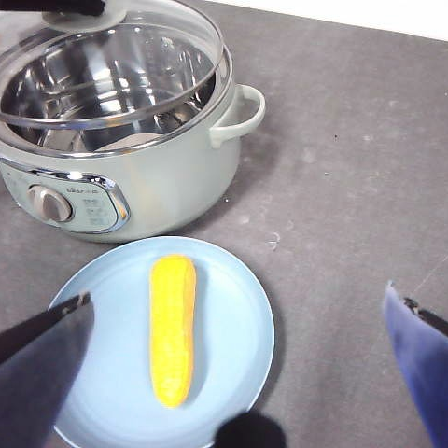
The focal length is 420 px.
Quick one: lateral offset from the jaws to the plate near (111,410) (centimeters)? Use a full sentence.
I need to move sideways to line up with the plate near (111,410), and the move is 10.3 cm left.

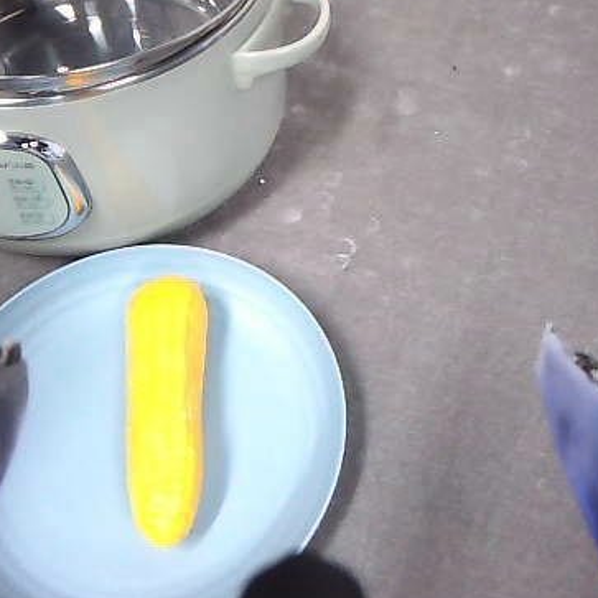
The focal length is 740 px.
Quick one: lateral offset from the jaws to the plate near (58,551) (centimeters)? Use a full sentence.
I need to move sideways to line up with the plate near (58,551), and the move is 10.3 cm left.

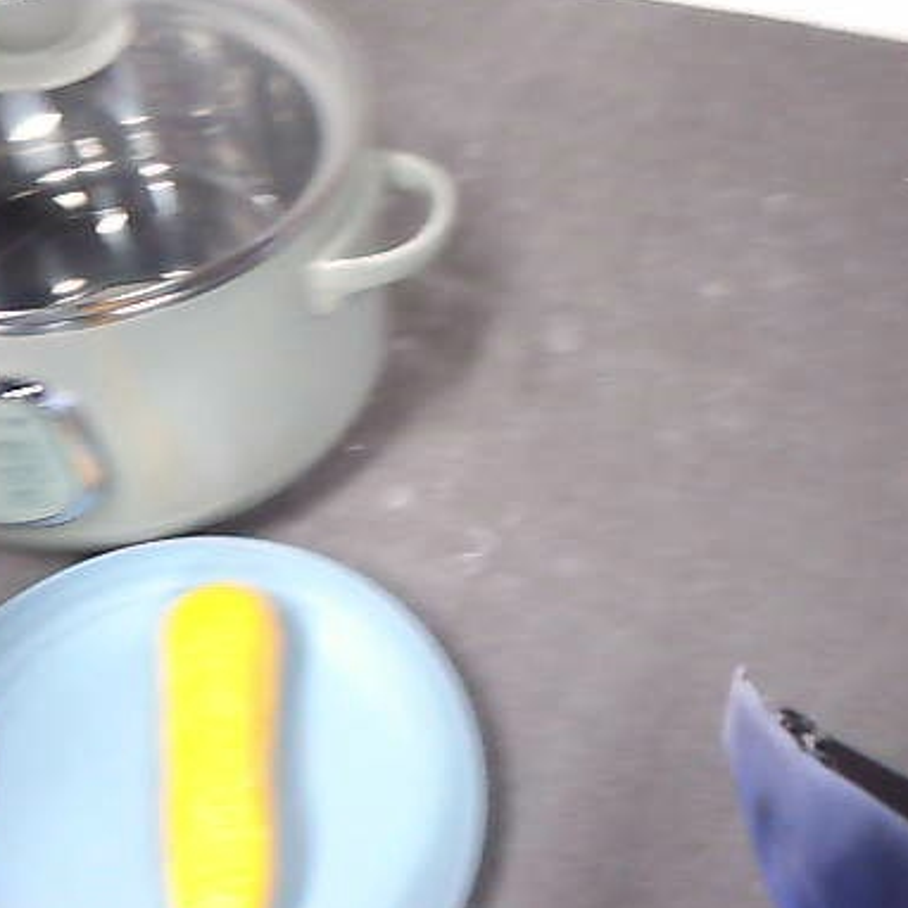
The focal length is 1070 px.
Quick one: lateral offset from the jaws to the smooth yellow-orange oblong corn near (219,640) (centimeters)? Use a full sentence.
I need to move sideways to line up with the smooth yellow-orange oblong corn near (219,640), and the move is 5.1 cm left.

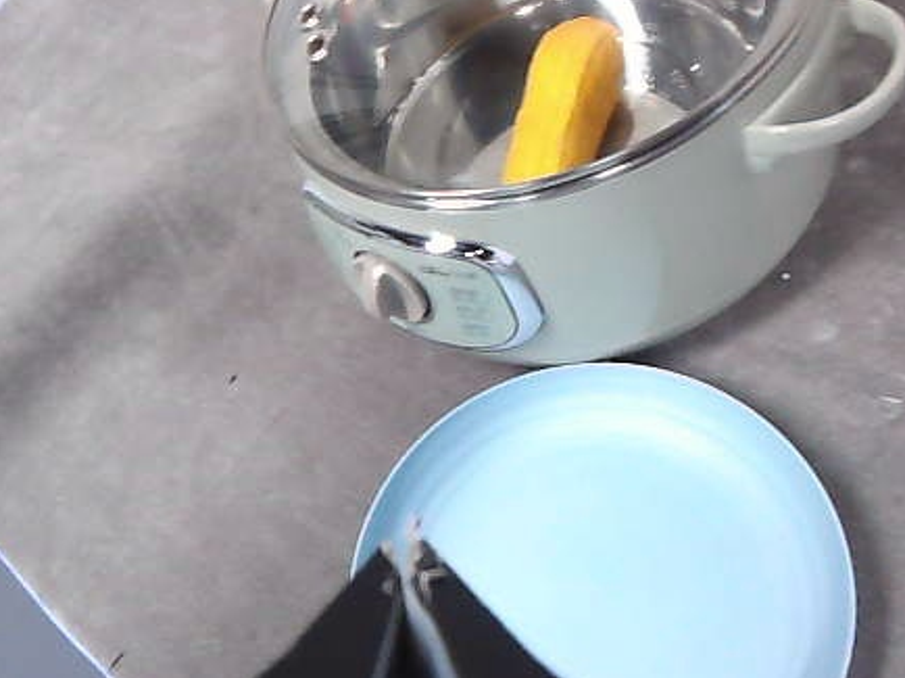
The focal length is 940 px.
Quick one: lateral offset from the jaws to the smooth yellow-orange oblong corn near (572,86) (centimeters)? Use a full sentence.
I need to move sideways to line up with the smooth yellow-orange oblong corn near (572,86), and the move is 7.4 cm right.

